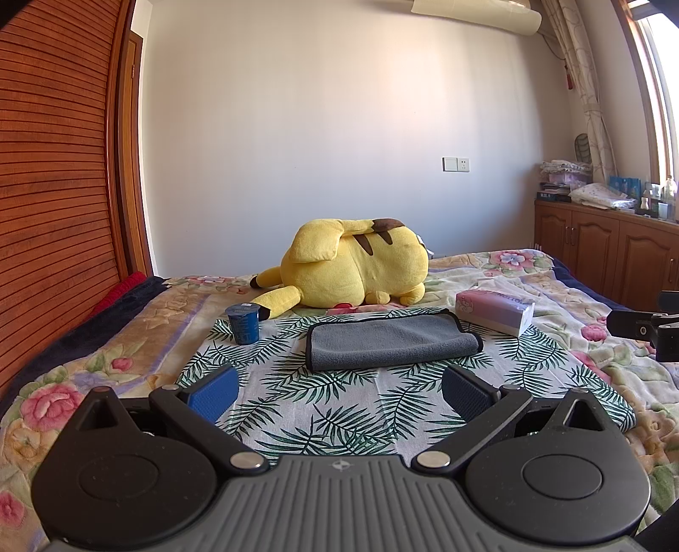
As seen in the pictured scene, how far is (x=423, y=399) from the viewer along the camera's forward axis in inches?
15.13

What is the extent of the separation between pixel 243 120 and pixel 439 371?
1647 mm

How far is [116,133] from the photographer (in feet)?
2.146

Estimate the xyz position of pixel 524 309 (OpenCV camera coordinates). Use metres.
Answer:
(0.330, 0.027, 0.508)

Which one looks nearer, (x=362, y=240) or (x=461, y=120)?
(x=362, y=240)

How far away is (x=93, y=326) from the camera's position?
0.536 meters

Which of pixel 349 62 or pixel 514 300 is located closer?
pixel 514 300

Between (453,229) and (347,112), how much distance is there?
89.4 cm

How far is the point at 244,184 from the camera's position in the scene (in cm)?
160.7

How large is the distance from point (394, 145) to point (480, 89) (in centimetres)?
68.2

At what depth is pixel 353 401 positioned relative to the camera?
0.390m

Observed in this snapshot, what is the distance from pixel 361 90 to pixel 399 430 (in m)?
1.705

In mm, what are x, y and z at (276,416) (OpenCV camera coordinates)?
(-80, 146, 355)

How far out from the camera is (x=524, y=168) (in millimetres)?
1610

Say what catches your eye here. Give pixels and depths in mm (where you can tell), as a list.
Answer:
- tissue pack (495, 312): 545 mm
- grey towel (391, 342): 520 mm
- yellow plush toy (357, 268): 755 mm
- blue cup (244, 325): 544 mm
- wooden wardrobe (55, 191)
- leaf-print cloth (340, 408): 377 mm

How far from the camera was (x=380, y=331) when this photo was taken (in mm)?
566

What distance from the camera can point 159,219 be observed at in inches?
64.15

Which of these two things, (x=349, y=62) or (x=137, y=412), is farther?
(x=349, y=62)
